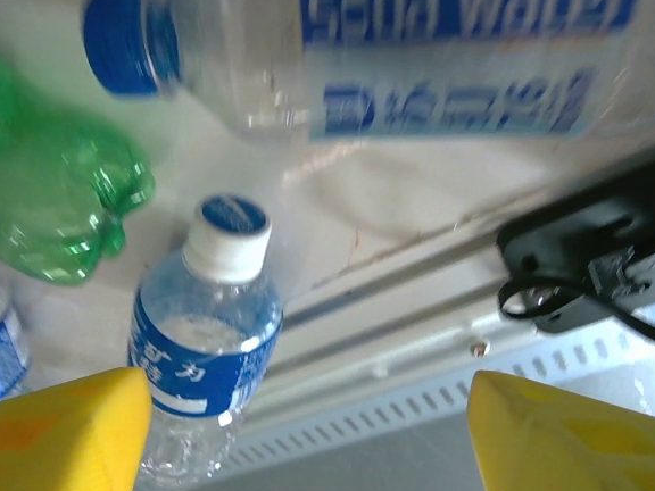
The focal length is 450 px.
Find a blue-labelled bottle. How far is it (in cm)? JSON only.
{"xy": [205, 346], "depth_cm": 16.8}
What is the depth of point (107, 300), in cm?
24.1
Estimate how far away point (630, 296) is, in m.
0.215
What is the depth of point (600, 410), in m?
0.073
